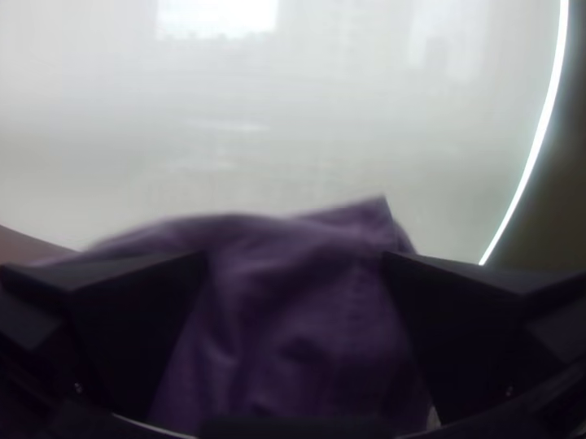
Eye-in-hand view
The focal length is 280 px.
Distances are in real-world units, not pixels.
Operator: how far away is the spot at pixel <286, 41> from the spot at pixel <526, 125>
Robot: Roughly 16.1 in
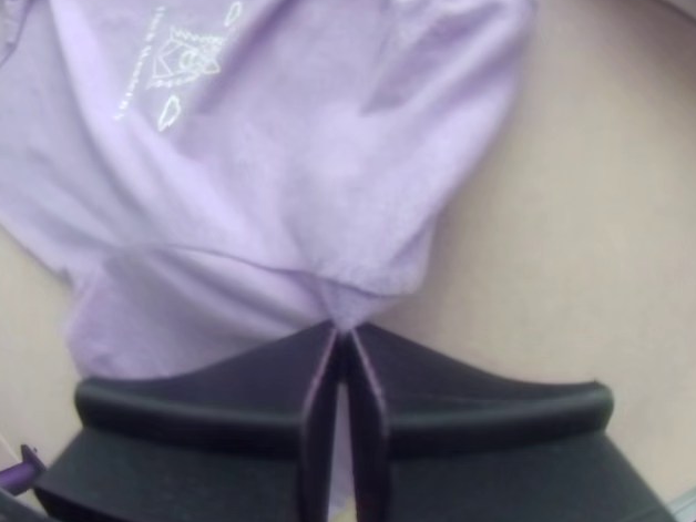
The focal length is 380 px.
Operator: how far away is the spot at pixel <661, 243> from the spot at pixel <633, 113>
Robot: Roughly 2.4 in
